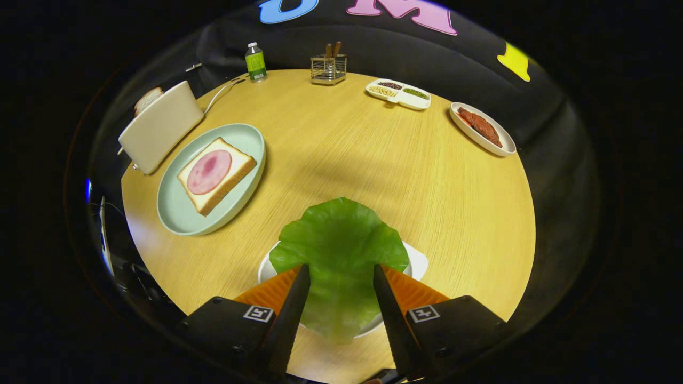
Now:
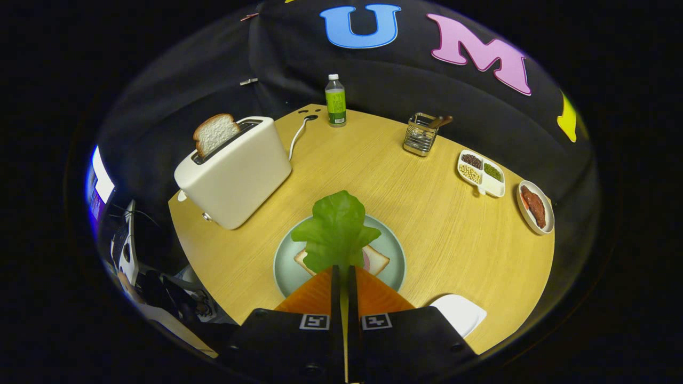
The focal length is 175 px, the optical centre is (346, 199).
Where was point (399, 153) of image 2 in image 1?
[305, 88]
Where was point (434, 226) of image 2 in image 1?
[323, 134]
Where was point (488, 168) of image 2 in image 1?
[410, 90]
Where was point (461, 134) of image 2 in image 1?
[384, 71]
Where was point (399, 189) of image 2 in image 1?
[293, 110]
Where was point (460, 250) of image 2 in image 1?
[359, 154]
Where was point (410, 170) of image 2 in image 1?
[310, 97]
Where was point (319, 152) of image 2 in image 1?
[232, 102]
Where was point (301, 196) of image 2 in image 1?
hidden
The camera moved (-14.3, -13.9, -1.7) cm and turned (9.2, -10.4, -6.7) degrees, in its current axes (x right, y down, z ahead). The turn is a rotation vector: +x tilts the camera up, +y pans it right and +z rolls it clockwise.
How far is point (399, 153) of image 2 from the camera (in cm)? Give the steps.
Match in image 1: (305, 88)
Lens distortion: too large to triangulate
Estimated depth ~ 44.1 cm
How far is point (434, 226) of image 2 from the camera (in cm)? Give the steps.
Match in image 1: (323, 134)
Lens distortion: too large to triangulate
Estimated depth ~ 30.2 cm
